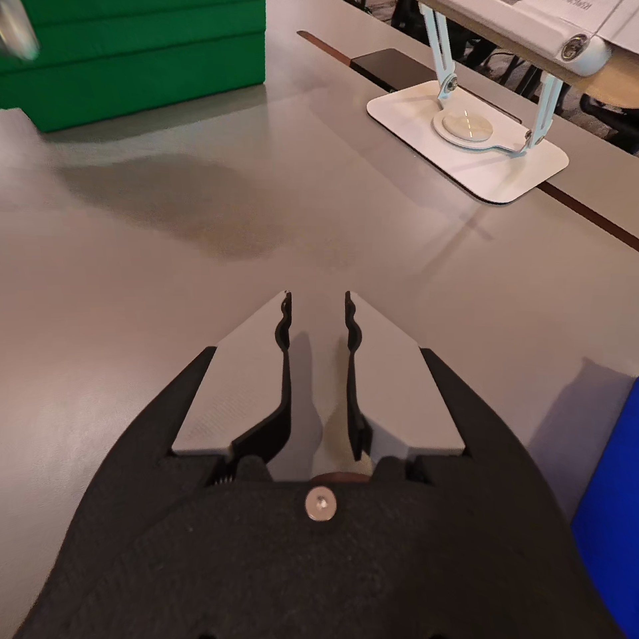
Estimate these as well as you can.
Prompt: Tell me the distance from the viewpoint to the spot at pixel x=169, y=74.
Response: ~0.298 metres

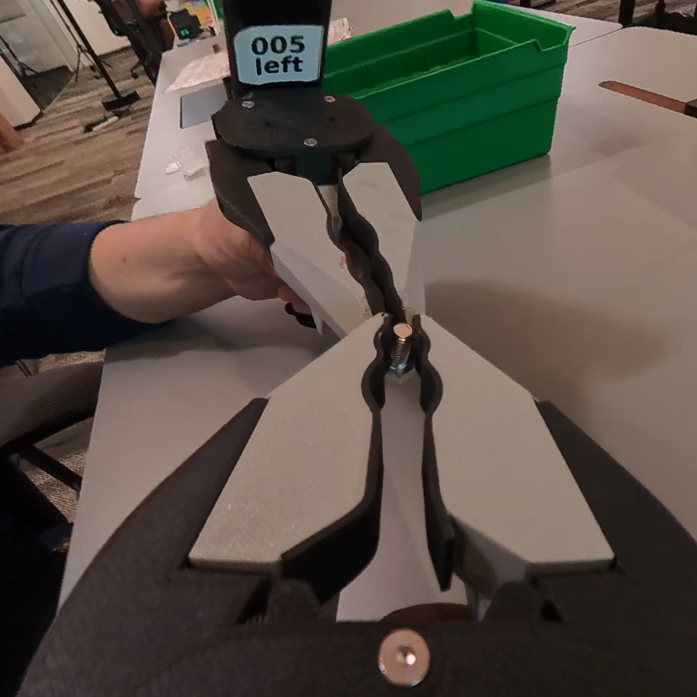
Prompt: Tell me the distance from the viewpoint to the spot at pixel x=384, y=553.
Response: ~0.200 metres

